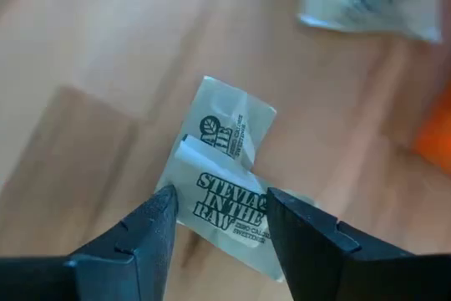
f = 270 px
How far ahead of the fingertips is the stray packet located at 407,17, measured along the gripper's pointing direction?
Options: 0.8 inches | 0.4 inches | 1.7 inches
1.7 inches
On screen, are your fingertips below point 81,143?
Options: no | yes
yes
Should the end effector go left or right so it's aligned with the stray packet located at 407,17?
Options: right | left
right
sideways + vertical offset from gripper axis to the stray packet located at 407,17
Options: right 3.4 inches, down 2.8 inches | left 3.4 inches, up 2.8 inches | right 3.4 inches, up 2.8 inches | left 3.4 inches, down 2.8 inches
right 3.4 inches, up 2.8 inches
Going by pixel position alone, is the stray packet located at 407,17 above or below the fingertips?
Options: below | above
above
